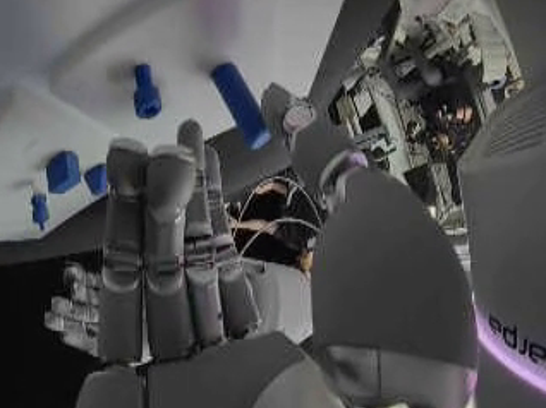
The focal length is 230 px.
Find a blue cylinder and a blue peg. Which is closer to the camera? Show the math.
Blue cylinder: pixel (241, 103), depth ~ 12.3 cm
Blue peg: pixel (146, 91), depth ~ 9.3 cm
Depths: 9.3 < 12.3
Closer to the camera: blue peg
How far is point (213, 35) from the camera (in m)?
0.10
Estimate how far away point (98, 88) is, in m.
0.09
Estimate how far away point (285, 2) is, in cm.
10.3
